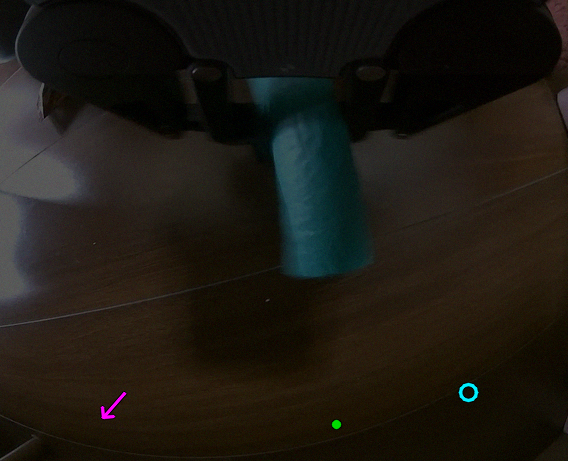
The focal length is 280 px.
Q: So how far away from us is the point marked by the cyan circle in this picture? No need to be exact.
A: The depth of the point marked by the cyan circle is 0.15 metres.
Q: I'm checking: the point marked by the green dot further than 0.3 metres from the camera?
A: No.
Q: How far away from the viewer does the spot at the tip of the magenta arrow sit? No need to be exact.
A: Judging by eye, the spot at the tip of the magenta arrow is 0.15 metres from the camera.
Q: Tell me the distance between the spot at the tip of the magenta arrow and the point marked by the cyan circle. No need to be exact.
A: The straight-line distance between the spot at the tip of the magenta arrow and the point marked by the cyan circle is 0.28 metres.
